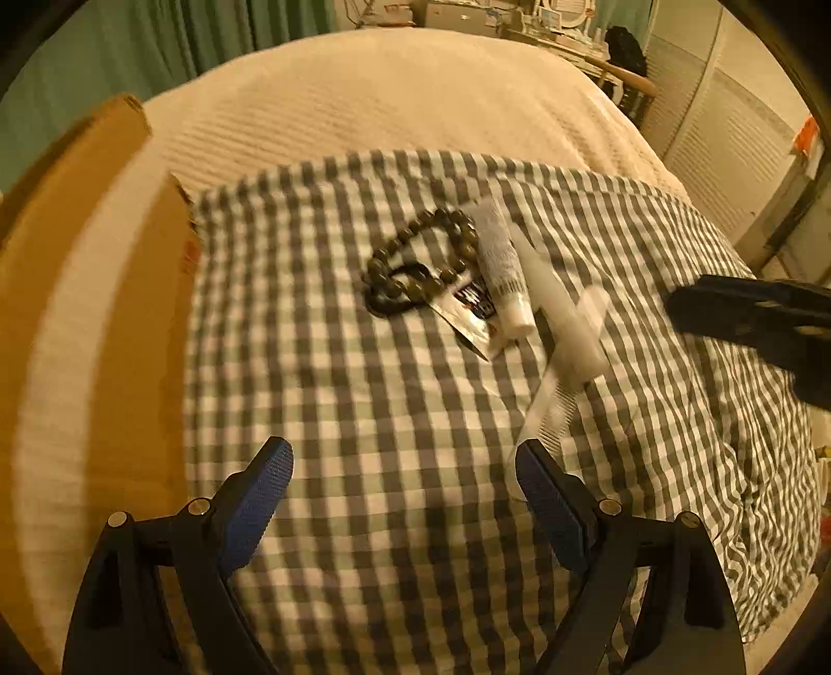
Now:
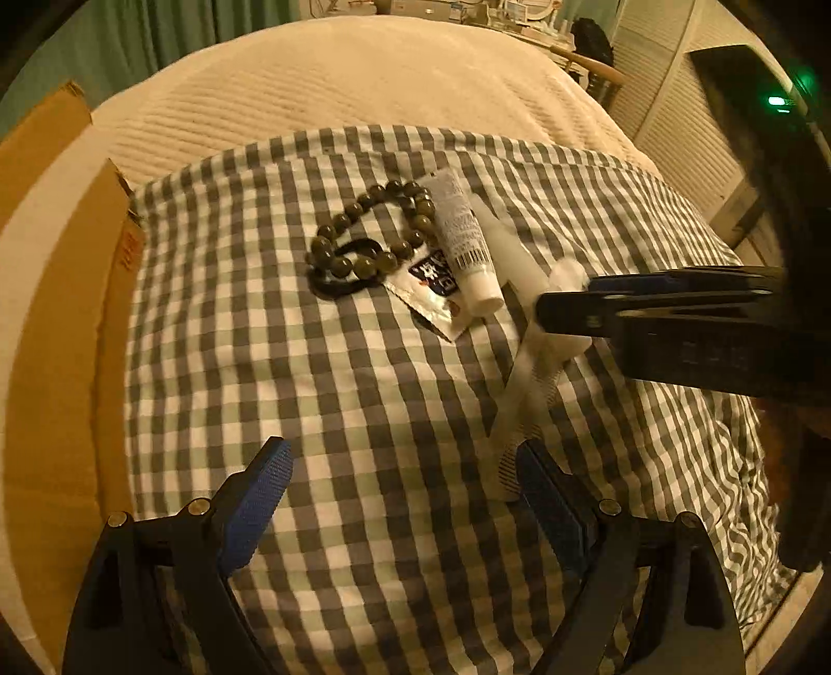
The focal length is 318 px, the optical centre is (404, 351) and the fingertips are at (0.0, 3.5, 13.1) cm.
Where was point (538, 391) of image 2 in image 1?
[559, 407]
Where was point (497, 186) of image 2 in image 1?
[534, 214]
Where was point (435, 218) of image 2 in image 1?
[478, 247]
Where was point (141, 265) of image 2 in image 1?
[199, 270]
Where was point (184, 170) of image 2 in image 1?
[240, 182]
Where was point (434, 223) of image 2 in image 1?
[477, 251]
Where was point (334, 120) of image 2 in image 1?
[383, 141]
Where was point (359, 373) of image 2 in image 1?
[408, 384]
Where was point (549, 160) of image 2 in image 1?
[583, 188]
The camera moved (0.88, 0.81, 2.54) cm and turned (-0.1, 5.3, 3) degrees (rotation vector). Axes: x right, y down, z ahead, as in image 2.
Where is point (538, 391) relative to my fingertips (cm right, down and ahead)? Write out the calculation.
Same point in image 1: (559, 407)
Lens distortion: too large to triangulate
Depth by eye ≈ 16.0 cm
Right of the camera ≈ 7.2 cm
Down from the camera ≈ 2.2 cm
Offset = (right, down, depth) - fingertips = (7.2, 2.2, 16.0) - (0.0, 3.5, 13.1) = (7.2, -1.3, 2.9) cm
Between the fingers? no
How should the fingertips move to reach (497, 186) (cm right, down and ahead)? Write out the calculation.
Same point in image 1: (534, 214)
Lens distortion: too large to triangulate
Depth by eye ≈ 21.2 cm
Right of the camera ≈ 7.1 cm
Down from the camera ≈ -12.7 cm
Offset = (right, down, depth) - fingertips = (7.1, -12.7, 21.2) - (0.0, 3.5, 13.1) = (7.1, -16.2, 8.1) cm
Between the fingers? no
